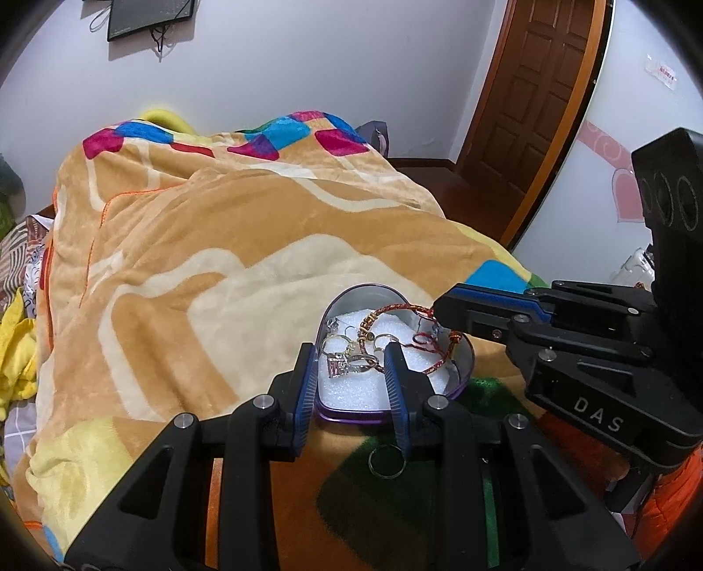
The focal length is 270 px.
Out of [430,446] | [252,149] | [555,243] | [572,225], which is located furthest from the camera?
[555,243]

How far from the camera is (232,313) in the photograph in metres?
0.186

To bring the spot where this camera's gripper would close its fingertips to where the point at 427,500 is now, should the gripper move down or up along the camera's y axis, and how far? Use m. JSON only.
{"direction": "down", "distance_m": 0.090}

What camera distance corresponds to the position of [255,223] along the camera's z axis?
0.768 feet

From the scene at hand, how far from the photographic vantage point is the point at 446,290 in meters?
0.236

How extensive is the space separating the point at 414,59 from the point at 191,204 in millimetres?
1680

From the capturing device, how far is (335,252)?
246mm

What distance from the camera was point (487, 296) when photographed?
0.410ft

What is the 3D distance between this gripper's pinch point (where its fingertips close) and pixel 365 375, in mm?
29

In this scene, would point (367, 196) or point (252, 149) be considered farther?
point (252, 149)

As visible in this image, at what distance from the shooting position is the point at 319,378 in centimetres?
14.6

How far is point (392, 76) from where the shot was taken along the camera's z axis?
4.057ft

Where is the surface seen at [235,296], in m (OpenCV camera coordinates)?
(-0.092, 0.010, 0.198)

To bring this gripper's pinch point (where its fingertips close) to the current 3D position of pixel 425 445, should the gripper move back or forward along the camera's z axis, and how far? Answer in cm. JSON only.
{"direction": "back", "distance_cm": 6.6}

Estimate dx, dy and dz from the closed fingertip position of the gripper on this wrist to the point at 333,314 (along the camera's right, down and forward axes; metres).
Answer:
(-0.013, -0.014, 0.049)

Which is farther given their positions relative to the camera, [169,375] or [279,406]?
[169,375]

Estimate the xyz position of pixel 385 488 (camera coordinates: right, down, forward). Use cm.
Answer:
(1.8, 11.5, 11.9)

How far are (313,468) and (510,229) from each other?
1.264m

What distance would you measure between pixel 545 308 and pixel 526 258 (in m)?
1.195

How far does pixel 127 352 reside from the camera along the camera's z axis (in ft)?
0.439

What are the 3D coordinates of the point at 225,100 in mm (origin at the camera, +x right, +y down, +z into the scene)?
(-600, -866, 957)

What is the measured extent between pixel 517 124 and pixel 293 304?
6.359 feet

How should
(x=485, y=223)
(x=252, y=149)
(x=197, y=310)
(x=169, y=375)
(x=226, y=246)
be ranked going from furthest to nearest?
(x=485, y=223) > (x=252, y=149) > (x=226, y=246) > (x=197, y=310) > (x=169, y=375)

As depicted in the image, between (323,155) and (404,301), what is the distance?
506 millimetres

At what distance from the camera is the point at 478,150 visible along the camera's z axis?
5.588ft

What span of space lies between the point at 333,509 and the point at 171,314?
168 millimetres

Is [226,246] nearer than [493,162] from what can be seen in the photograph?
Yes
